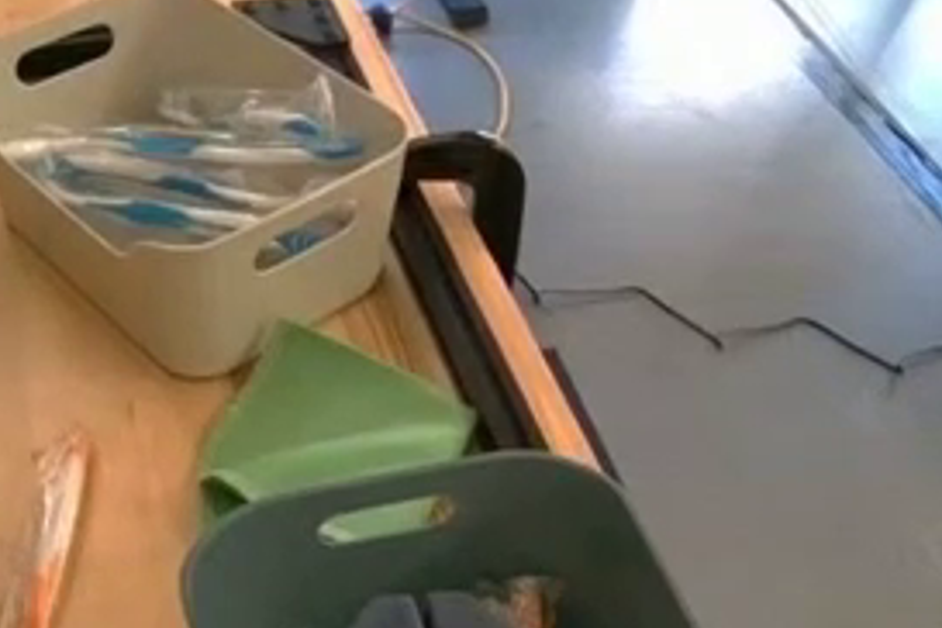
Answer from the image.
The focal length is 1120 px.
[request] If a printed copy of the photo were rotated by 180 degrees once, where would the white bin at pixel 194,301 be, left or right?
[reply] Right.
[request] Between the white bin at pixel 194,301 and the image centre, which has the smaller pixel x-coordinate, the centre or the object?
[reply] The object.
